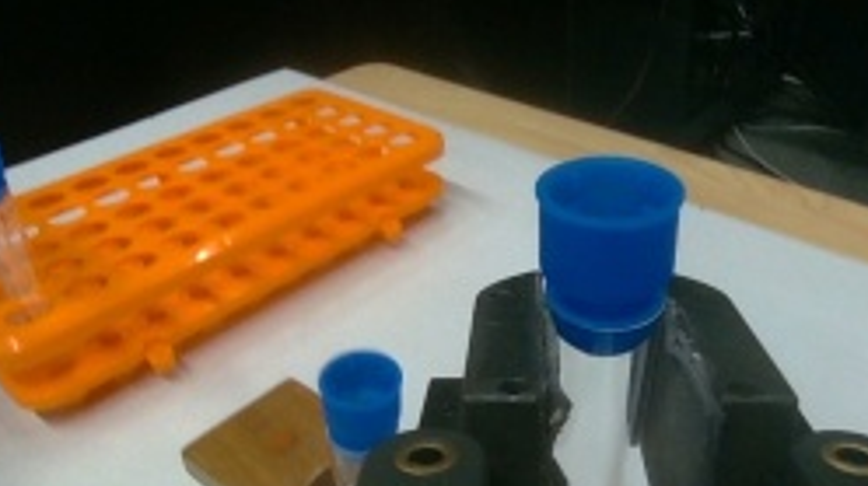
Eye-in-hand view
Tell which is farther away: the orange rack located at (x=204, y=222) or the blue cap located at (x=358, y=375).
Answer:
the orange rack
